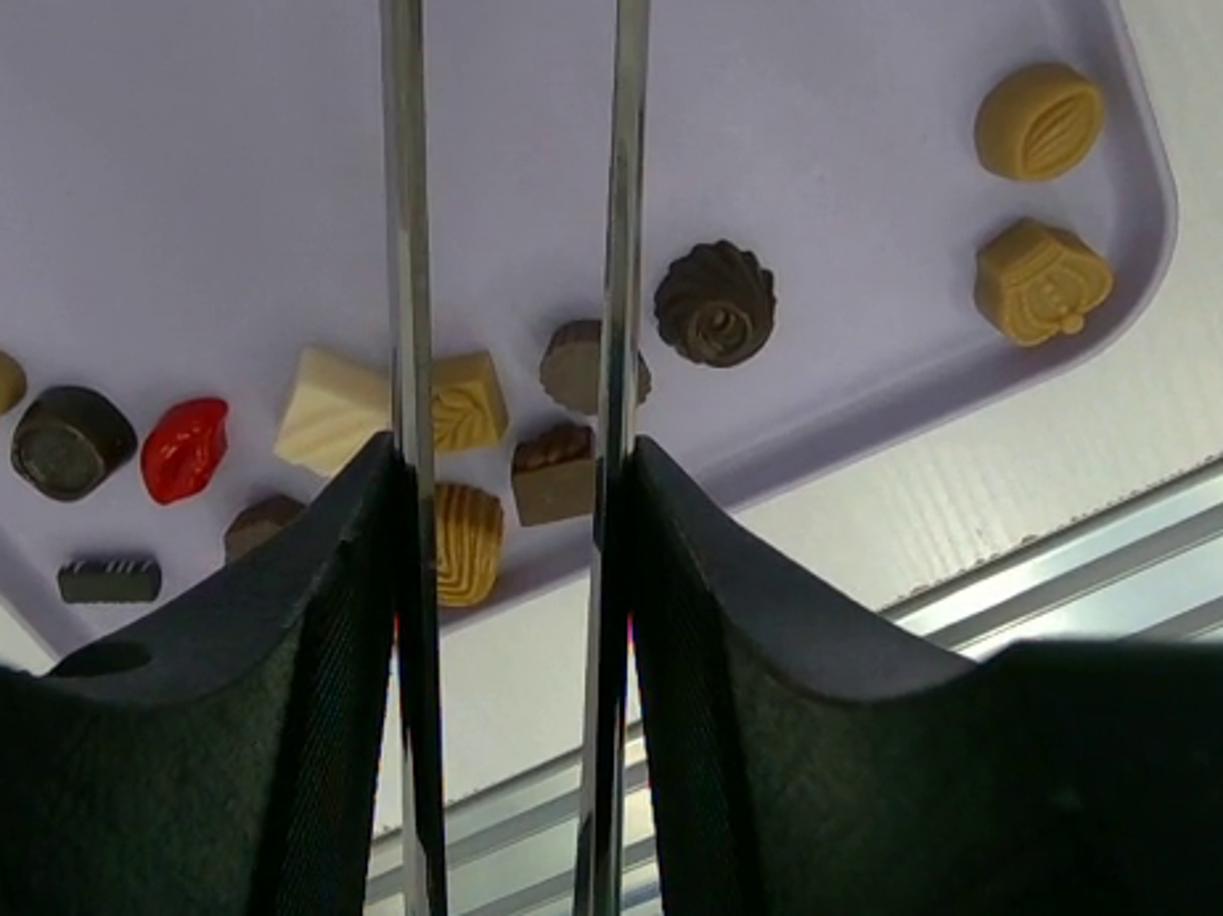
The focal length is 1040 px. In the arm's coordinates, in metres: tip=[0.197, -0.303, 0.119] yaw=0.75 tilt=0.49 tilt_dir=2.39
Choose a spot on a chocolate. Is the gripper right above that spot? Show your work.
Chocolate: pixel (718, 303)
Going straight down, the gripper lands at: (531, 254)
Offset right in the image ≈ 0.043 m
Offset up in the image ≈ -0.006 m
Image right, in the arm's axes = (cos(yaw), sin(yaw)) = (cos(0.75), sin(0.75)) = (0.732, 0.682)
Image up, in the arm's axes = (-sin(yaw), cos(yaw)) = (-0.682, 0.732)
Move = offset right × image right + offset up × image up = 0.043 × (0.732, 0.682) + (-0.006) × (-0.682, 0.732) = (0.036, 0.025) m
Target = tip + move = (0.197, -0.303) + (0.036, 0.025) = (0.233, -0.278) m
Length of the move = √(0.036² + 0.025²) = 0.044 m
Lined up (within 0.02 m)? 0.044 ≥ 0.02, so no
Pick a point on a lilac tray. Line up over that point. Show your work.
Lilac tray: pixel (35, 96)
Going straight down, the gripper lands at: (531, 254)
Offset right in the image ≈ -0.113 m
Offset up in the image ≈ 0.036 m
Image right, in the arm's axes = (cos(yaw), sin(yaw)) = (cos(0.75), sin(0.75)) = (0.732, 0.682)
Image up, in the arm's axes = (-sin(yaw), cos(yaw)) = (-0.682, 0.732)
Move = offset right × image right + offset up × image up = -0.113 × (0.732, 0.682) + 0.036 × (-0.682, 0.732) = (-0.107, -0.051) m
Target = tip + move = (0.197, -0.303) + (-0.107, -0.051) = (0.090, -0.354) m
Length of the move = √((-0.107)² + (-0.051)²) = 0.119 m
Lined up already (within 0.02 m)? 0.119 ≥ 0.02, so no
